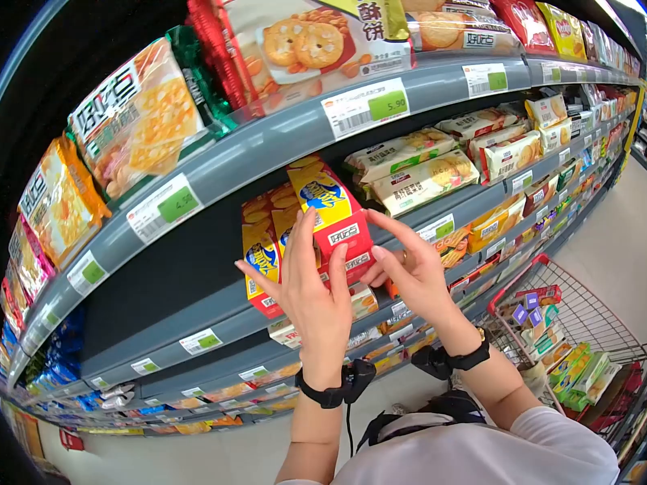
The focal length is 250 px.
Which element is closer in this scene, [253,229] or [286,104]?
[286,104]

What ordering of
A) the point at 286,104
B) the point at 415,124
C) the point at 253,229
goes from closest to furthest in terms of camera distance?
1. the point at 286,104
2. the point at 253,229
3. the point at 415,124

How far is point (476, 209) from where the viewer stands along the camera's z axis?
39.0 centimetres

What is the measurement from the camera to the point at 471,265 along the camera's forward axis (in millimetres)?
579

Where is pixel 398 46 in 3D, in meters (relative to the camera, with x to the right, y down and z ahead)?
(0.065, -0.181, 0.169)

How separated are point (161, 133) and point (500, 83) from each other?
14.61 inches

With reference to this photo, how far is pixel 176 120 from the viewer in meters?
0.159

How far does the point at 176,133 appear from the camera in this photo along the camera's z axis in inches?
6.61

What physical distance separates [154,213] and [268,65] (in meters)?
0.162

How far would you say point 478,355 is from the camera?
248mm

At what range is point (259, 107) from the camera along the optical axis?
7.06 inches

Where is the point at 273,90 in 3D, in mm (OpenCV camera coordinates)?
(-43, -123, 173)

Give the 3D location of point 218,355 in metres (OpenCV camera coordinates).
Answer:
(-0.275, 0.286, 0.550)

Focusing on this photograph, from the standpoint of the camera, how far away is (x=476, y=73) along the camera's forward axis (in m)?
0.192

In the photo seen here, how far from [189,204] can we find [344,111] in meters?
0.161

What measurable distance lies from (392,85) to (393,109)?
2.4cm

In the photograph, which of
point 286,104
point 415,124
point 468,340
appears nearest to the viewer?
point 286,104

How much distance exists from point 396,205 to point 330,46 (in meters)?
0.258

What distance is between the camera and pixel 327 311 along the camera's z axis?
0.238 metres

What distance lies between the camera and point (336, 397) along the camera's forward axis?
267mm

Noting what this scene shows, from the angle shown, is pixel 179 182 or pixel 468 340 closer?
pixel 179 182

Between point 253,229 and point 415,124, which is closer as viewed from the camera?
point 253,229

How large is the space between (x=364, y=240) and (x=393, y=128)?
456 millimetres
